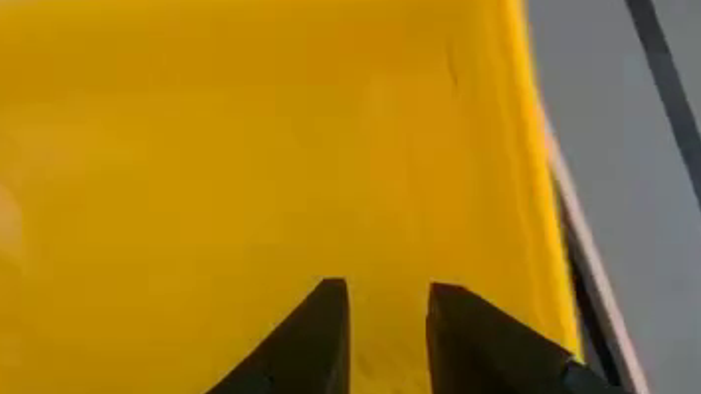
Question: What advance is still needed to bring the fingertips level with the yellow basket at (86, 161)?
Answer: 8.3 centimetres.

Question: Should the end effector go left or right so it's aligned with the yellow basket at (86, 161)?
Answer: Left.

